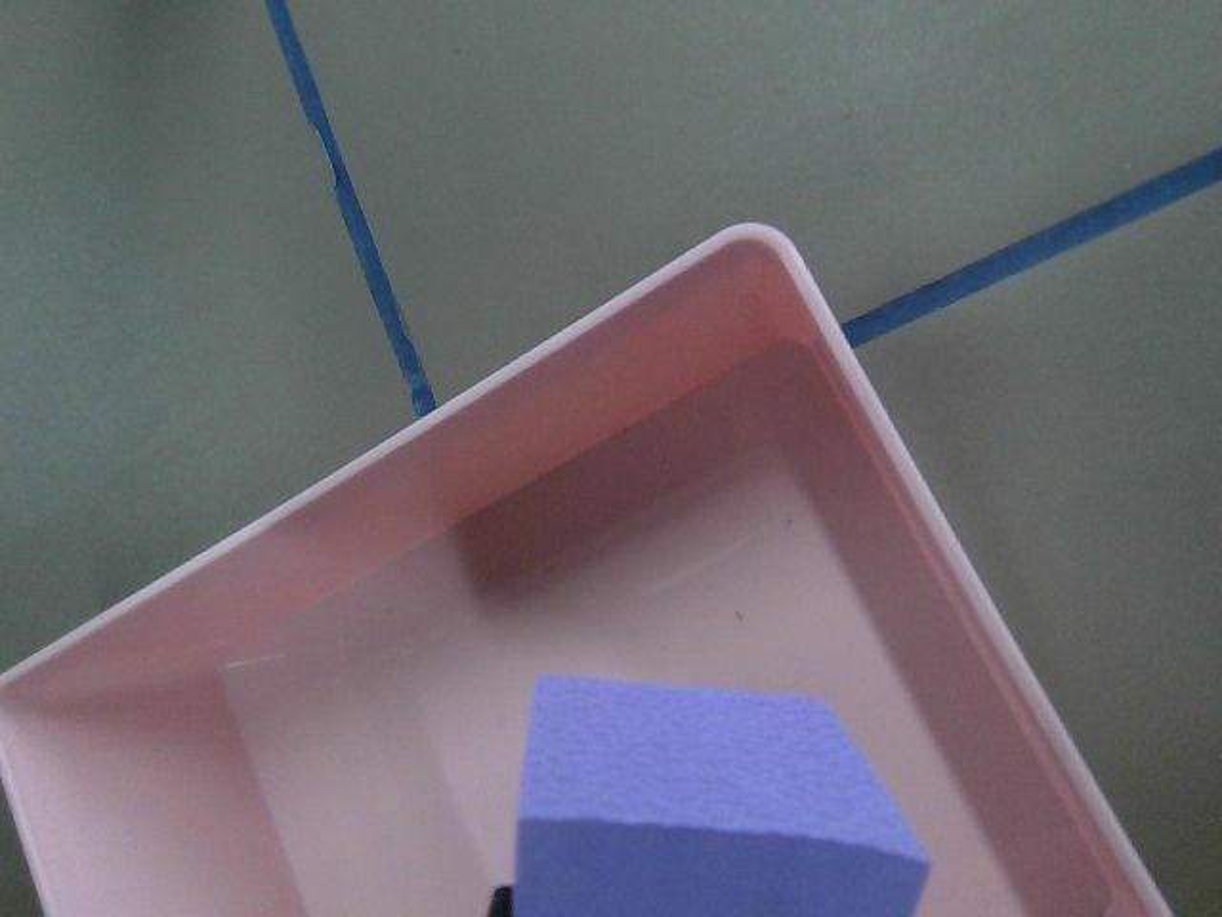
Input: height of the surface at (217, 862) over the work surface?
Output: 3.5 centimeters
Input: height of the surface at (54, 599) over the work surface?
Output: 0.0 centimeters
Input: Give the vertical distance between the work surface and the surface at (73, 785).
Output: 8.4 centimeters
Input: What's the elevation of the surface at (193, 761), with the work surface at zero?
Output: 3.0 centimeters
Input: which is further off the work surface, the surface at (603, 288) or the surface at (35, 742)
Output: The surface at (35, 742)
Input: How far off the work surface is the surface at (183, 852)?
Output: 4.9 centimeters
